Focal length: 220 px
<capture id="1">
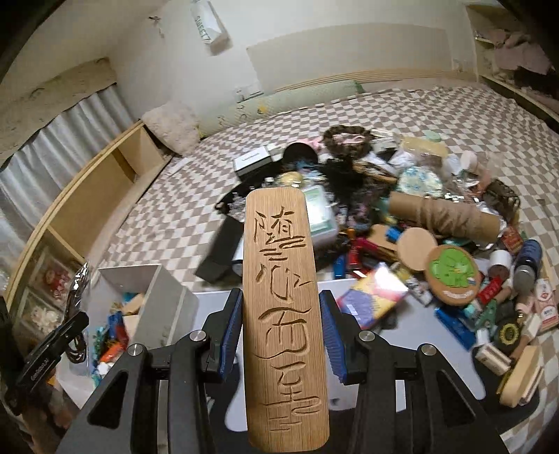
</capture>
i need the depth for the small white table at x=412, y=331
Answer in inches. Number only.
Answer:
9.1
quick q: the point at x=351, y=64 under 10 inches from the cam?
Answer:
No
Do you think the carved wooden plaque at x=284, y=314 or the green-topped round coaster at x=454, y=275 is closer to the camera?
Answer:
carved wooden plaque
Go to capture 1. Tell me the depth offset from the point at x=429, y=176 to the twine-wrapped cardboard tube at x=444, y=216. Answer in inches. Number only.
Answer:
-3.0
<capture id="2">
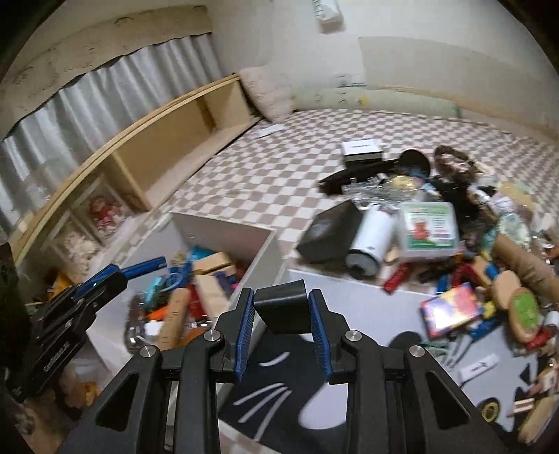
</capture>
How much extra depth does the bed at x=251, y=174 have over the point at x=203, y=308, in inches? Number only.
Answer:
15.1
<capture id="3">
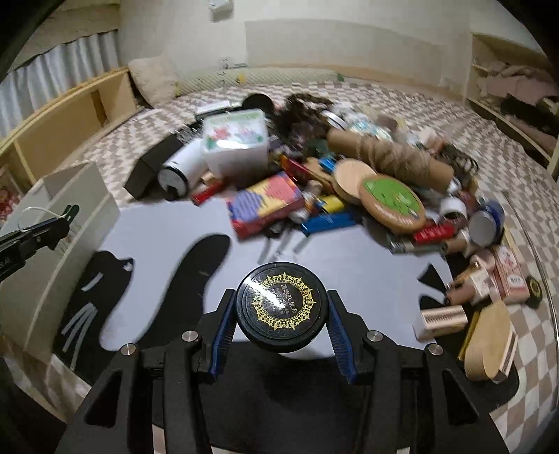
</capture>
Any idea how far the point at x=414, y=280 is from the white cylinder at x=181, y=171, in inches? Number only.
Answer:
13.7
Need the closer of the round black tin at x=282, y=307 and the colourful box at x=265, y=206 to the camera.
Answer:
round black tin
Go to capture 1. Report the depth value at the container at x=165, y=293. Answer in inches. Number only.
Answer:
12.4
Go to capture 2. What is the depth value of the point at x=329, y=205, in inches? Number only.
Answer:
19.9
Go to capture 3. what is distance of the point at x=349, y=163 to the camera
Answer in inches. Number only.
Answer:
11.0
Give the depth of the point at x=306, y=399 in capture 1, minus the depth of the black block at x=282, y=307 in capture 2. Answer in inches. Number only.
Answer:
-1.1
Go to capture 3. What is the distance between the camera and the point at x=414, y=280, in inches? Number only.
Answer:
7.9
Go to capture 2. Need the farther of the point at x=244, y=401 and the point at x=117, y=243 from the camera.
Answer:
point at x=117, y=243
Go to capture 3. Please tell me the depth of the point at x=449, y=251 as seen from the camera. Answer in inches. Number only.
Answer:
8.0
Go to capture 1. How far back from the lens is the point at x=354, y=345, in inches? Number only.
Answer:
2.9
